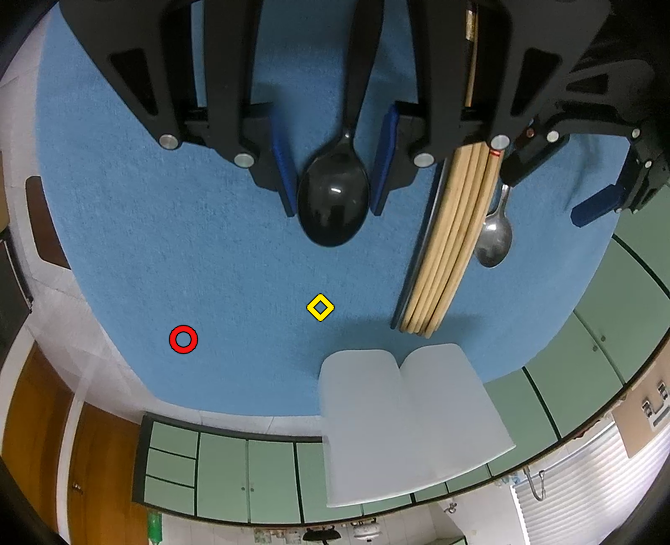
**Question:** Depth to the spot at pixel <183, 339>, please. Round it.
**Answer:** approx. 17 cm

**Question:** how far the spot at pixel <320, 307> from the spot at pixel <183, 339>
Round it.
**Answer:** approx. 11 cm

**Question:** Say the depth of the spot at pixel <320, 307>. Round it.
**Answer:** approx. 16 cm

